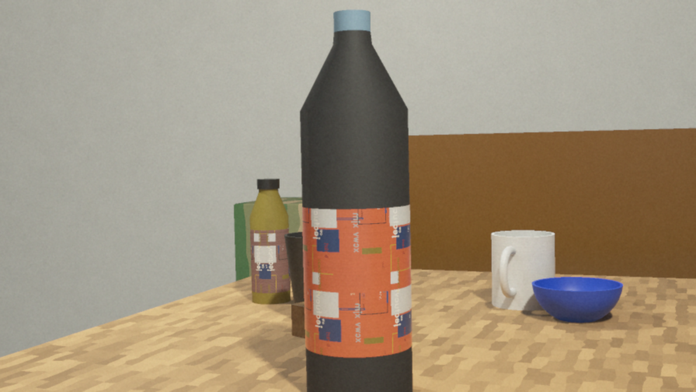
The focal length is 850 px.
Measured from the camera, the surface at x=375, y=154 is 650 millimetres away.
In this photo, of the surface at x=371, y=219 and the mug seen at x=520, y=267, the one closer to the camera is the surface at x=371, y=219.
The bottle seen at x=356, y=220 lies at roughly 650 millimetres from the camera.
